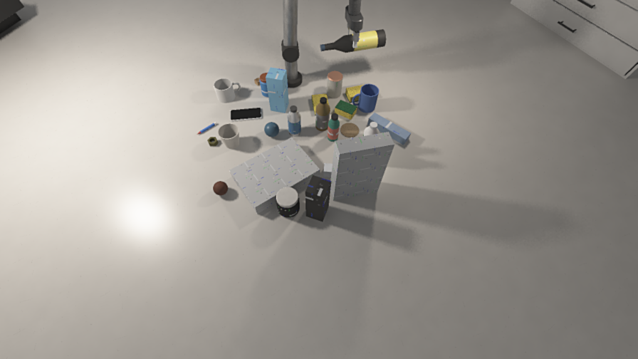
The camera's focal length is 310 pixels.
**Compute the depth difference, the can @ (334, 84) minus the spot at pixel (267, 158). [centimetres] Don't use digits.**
Twenty centimetres

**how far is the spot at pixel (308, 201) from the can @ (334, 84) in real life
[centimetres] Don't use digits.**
Sixty-six centimetres

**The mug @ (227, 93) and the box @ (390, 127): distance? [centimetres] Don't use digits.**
Seventy-seven centimetres

